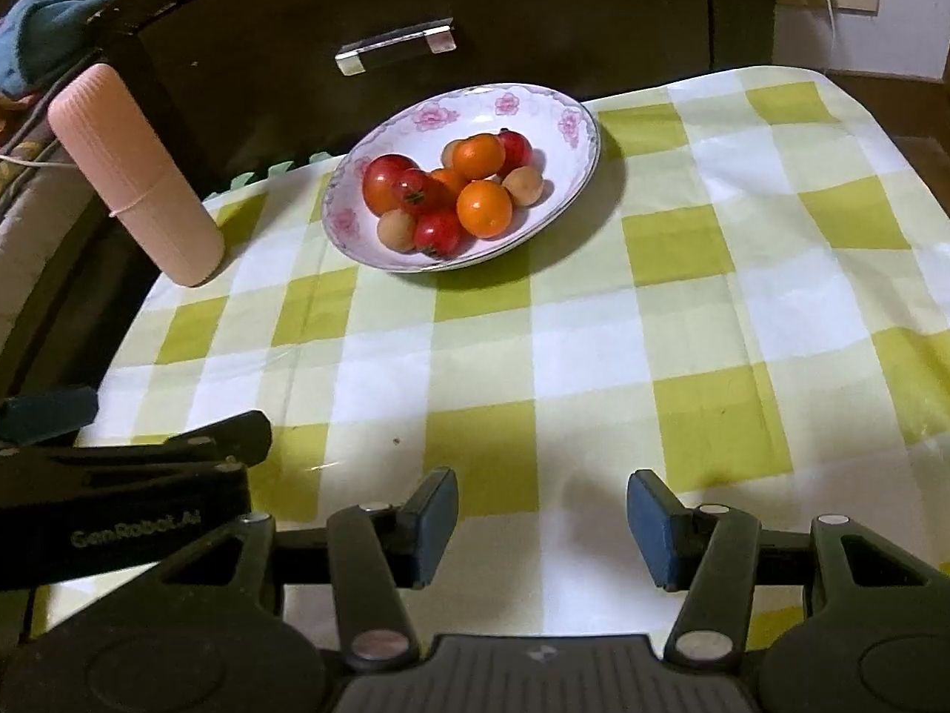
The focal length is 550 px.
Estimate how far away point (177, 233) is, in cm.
33.7
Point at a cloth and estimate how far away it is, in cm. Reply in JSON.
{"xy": [756, 311], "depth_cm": 26.9}
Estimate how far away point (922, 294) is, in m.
0.249
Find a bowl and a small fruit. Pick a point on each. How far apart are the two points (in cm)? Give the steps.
Bowl: pixel (558, 127), depth ≈ 36.0 cm
Small fruit: pixel (484, 204), depth ≈ 31.1 cm
Offset across the image ≈ 8.3 cm
Depth offset = 36.0 − 31.1 = 4.9 cm
Distance = √(offset across the image² + depth offset²) = √(8.3² + 4.9²) = 9.6 cm
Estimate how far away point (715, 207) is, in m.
0.315
